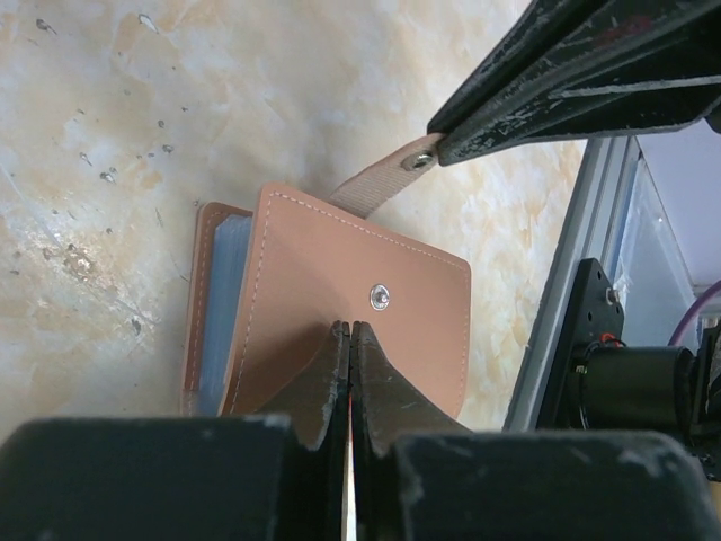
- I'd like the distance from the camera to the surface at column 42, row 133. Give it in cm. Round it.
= 12
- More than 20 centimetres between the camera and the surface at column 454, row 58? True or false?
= True
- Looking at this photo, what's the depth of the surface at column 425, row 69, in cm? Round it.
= 25
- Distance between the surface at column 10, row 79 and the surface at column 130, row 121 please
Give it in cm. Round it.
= 3
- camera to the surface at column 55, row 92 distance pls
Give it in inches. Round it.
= 5
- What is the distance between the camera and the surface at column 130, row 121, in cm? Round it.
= 14
